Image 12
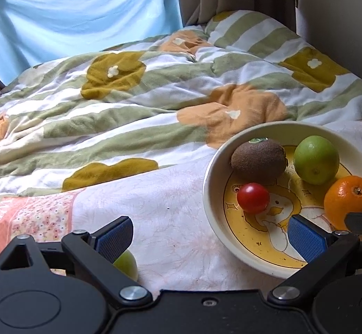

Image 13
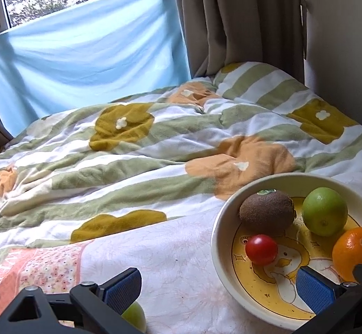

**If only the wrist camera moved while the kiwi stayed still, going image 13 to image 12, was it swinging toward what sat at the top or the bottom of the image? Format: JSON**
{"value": "the bottom"}

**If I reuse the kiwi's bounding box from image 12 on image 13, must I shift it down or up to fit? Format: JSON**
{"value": "down"}

